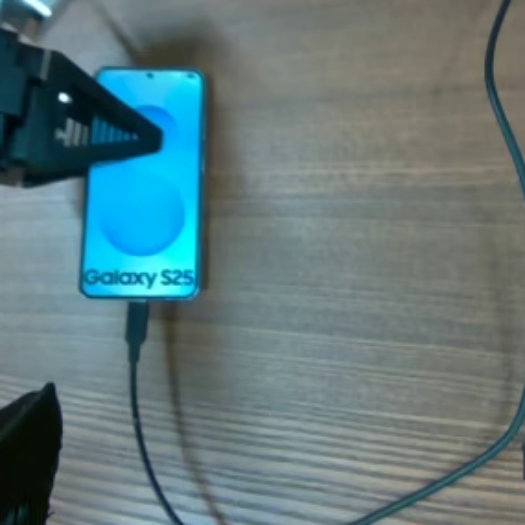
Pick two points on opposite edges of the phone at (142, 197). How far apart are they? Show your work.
Real size ≈ 13.9 cm
Opposite edges: (139, 299), (148, 71)
Size in pixels = √((148 - 139)² + (299 - 71)²) = 228 px
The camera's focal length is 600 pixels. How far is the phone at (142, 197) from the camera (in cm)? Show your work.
Distance from the camera = focal length · real size / size in pixels = 600 · 13.9 / 228 = 36.6 cm
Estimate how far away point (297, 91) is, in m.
0.36
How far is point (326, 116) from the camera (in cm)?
34.9
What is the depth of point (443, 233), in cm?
31.0
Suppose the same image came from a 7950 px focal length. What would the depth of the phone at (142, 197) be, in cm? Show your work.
Distance from the camera = focal length · real size / size in pixels = 7950 · 13.9 / 228 = 484.7 cm
